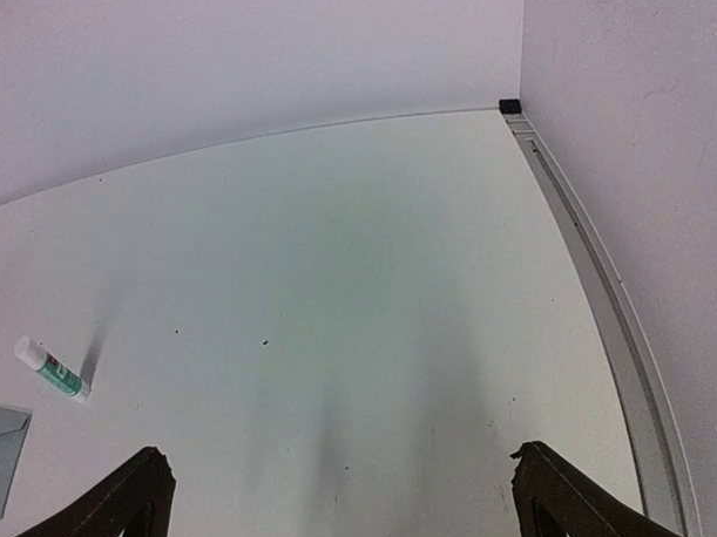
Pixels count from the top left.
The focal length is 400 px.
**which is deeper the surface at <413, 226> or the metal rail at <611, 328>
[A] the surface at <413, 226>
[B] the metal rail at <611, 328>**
A

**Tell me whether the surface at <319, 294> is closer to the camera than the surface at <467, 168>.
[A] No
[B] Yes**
B

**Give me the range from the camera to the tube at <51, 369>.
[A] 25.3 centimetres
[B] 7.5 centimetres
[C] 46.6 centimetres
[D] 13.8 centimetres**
A

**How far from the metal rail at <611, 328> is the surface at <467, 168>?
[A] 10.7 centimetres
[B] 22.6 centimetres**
B

